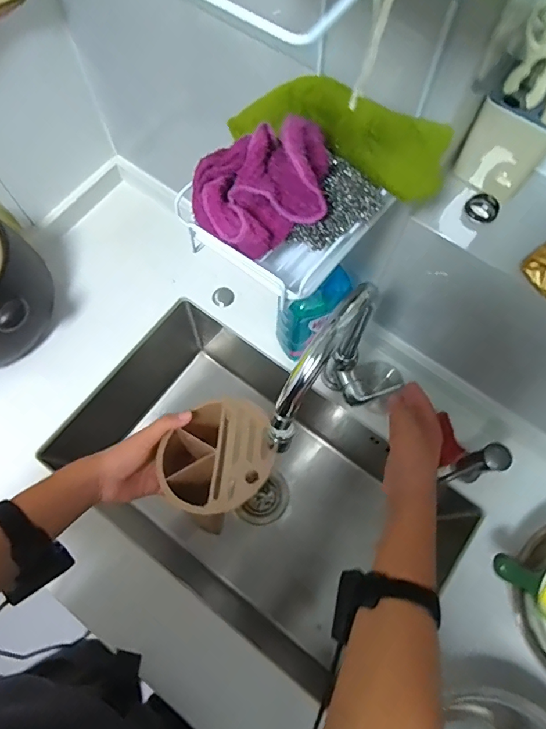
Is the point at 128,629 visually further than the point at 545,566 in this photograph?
Yes

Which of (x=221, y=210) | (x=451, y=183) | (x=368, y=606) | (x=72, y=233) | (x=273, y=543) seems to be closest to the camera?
(x=221, y=210)

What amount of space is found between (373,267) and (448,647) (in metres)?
0.530

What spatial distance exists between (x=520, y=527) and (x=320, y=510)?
0.586 m

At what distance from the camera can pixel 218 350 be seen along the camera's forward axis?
3.303ft

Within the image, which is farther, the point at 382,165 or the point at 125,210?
the point at 125,210

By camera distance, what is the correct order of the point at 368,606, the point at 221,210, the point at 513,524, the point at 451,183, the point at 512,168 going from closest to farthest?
the point at 221,210
the point at 368,606
the point at 512,168
the point at 451,183
the point at 513,524

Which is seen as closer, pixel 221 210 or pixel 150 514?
pixel 221 210

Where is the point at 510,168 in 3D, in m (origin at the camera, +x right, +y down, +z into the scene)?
(0.256, -0.210, 0.497)

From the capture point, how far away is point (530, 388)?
853 millimetres

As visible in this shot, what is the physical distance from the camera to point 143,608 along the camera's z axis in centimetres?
72.6

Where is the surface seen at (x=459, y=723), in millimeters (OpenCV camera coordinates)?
(246, 473, 609)

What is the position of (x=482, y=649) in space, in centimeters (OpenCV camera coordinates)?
(28.3, 38.4, 62.2)

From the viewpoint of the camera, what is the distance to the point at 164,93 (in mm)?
789

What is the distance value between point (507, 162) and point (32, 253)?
26.18 inches

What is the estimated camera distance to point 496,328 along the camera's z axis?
2.935 feet

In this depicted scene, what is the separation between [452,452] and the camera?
716 mm

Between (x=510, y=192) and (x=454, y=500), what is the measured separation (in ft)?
2.054

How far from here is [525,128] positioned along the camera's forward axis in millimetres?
456

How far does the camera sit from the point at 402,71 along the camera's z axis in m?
0.398

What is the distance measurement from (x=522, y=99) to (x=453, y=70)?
4.74 inches

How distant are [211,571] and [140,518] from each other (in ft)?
0.767

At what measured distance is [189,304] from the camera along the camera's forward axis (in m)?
0.851
